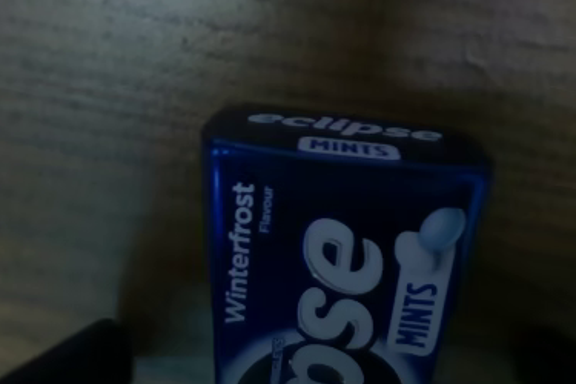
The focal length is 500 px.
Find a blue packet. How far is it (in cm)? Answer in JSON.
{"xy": [349, 195], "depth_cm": 6.7}
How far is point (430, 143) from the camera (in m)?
0.074
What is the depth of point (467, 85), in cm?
8.2
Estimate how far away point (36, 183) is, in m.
0.090
